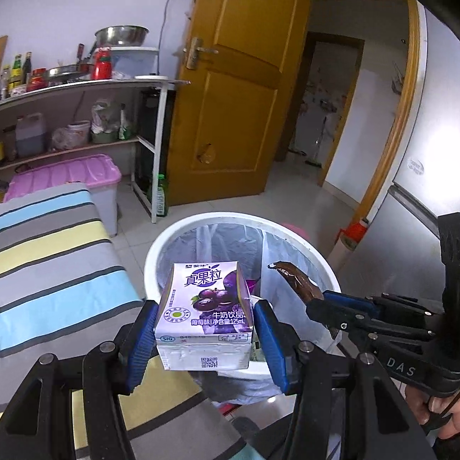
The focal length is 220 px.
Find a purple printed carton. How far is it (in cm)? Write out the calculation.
Location: (205, 320)
Edge pixels: (157, 318), (252, 314)
Apparent size = √((252 - 157)² + (318 - 314)²) = 95 px
Actual size ≈ 4.9 cm
Distance from the camera = focal length × actual size / apparent size = 220 × 4.9 / 95 = 11.3 cm
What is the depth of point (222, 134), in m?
1.133
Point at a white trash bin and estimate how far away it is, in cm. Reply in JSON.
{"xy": [209, 237], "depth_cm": 33.3}
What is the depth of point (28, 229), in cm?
23.5
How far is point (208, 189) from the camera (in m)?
1.345
